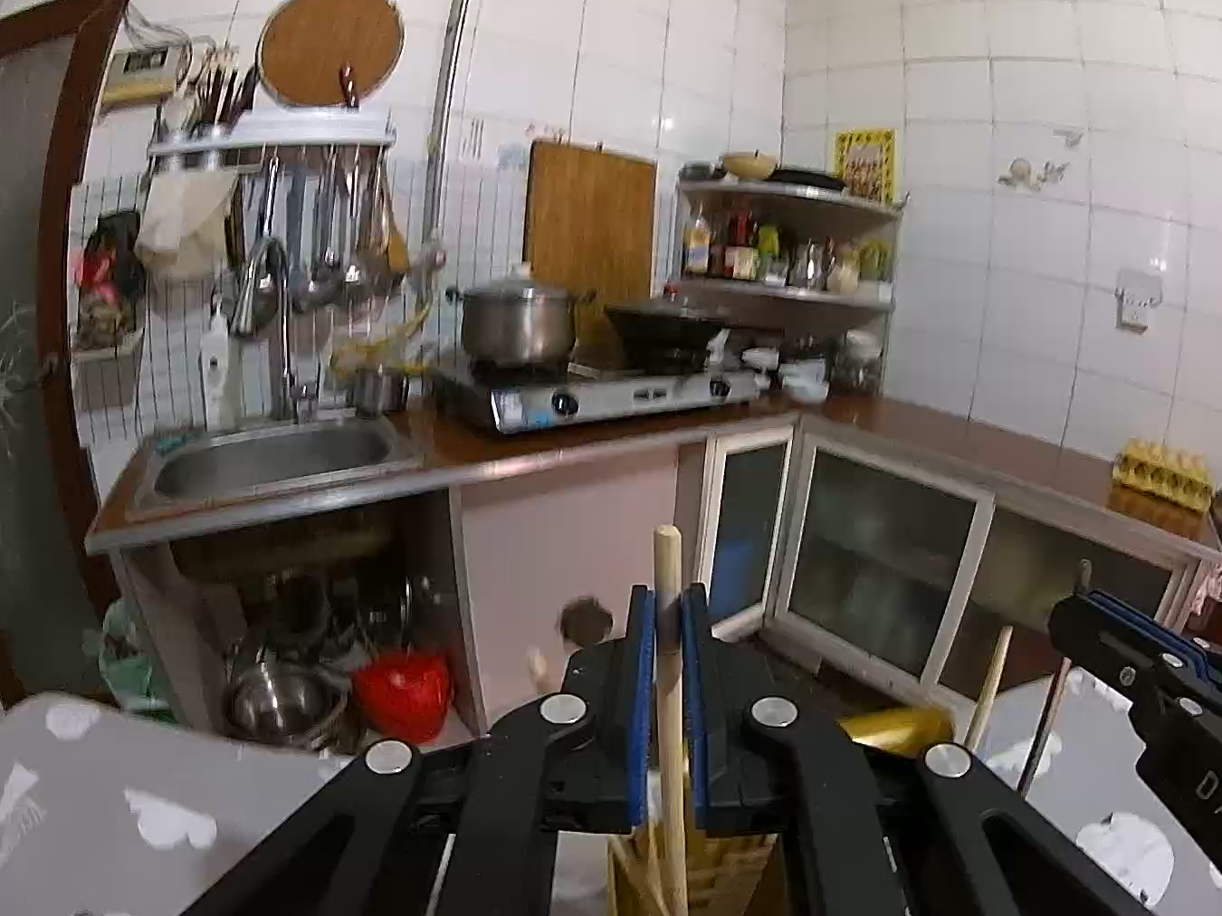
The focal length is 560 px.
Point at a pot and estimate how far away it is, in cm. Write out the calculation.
Location: (512, 323)
Edge pixels: (520, 281), (520, 366)
Span in pixels = 366 − 281 = 85 px
Physical span ≈ 16.8 cm
Depth = focal length × physical span / span in pixels = 560 × 16.8 / 85 = 110.7 cm
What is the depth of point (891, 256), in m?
1.682
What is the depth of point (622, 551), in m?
1.222
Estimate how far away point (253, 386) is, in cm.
101.1
